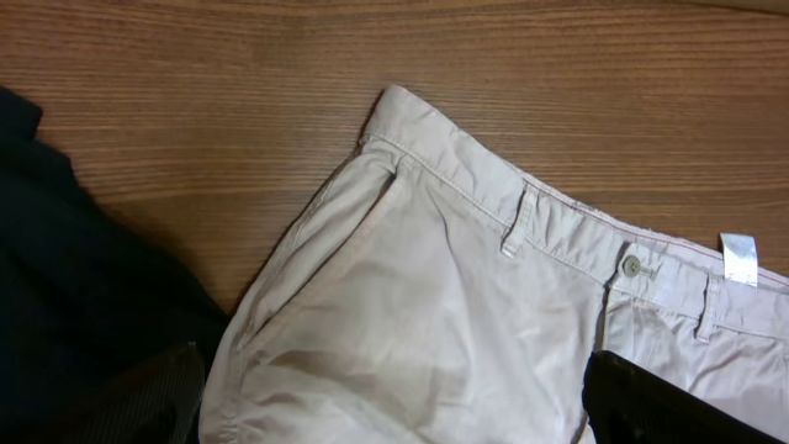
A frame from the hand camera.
If the robot picked up the waistband seen at (589, 241), it would carry it to the small white label seen at (741, 259) by moving it to the right in the frame.
Pushing the black garment seen at (105, 301) to the small white label seen at (741, 259) moves it, in depth from the camera, farther
Horizontal move in the image needed to bring the button seen at (631, 265) to the black garment seen at (105, 301): left.
If the button seen at (631, 265) were picked up and set down at the shorts seen at (445, 289), it would have traveled across the image to the left.
